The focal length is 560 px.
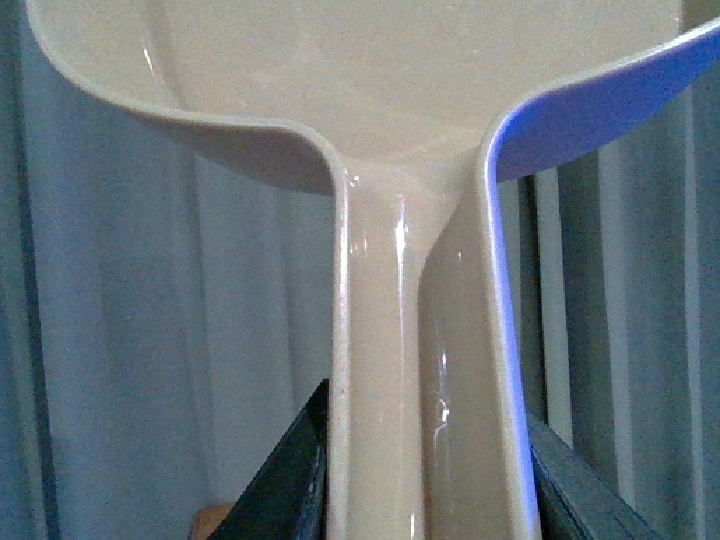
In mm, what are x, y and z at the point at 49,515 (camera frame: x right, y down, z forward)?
(-383, 303, 678)

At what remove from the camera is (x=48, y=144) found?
61.0cm

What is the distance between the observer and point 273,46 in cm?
19.8

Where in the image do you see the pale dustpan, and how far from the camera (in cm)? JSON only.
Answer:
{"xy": [378, 52], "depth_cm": 19.0}

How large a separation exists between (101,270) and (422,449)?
65.6cm

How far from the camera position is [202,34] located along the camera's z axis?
20.1cm

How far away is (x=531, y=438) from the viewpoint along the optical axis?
0.294ft

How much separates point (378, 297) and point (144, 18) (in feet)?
0.525

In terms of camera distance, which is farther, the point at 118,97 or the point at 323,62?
the point at 323,62

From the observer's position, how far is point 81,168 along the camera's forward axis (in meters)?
0.635

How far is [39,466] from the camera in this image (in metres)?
0.667

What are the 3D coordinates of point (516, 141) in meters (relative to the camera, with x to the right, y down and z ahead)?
(0.030, -0.024, 0.107)

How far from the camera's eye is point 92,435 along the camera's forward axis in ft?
2.165

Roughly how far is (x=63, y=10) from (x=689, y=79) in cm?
16.8

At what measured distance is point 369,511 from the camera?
0.079m

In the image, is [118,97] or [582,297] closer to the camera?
[118,97]

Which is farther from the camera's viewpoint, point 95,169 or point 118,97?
point 95,169

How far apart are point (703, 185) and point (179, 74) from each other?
2.745 feet
